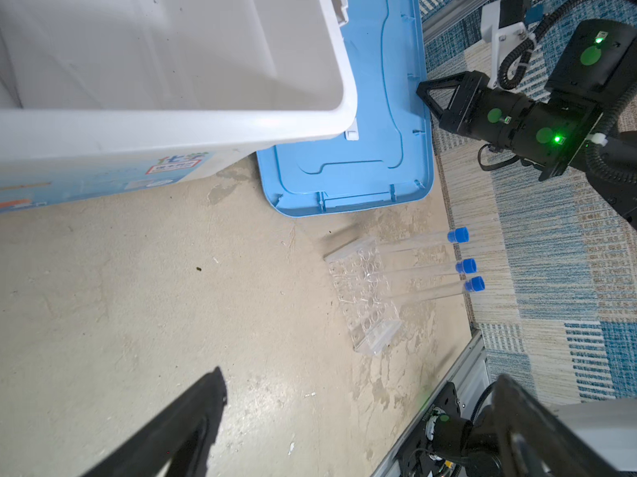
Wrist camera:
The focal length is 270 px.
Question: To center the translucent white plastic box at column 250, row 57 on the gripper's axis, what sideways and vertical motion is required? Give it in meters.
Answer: 0.078 m to the left; 0.106 m up.

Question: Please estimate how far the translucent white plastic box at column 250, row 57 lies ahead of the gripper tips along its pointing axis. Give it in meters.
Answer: 0.181 m.

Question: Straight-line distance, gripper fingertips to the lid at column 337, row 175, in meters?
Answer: 0.281 m.

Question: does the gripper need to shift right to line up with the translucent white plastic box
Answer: Nope.

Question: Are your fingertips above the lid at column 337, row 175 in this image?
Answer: Nope.

